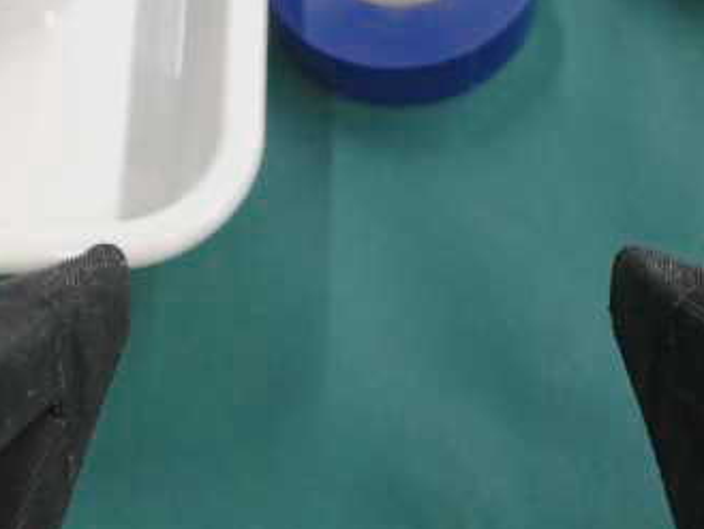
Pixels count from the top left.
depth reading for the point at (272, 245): 34.2 cm
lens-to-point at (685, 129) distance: 34.9 cm
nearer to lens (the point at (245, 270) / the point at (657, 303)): the point at (657, 303)
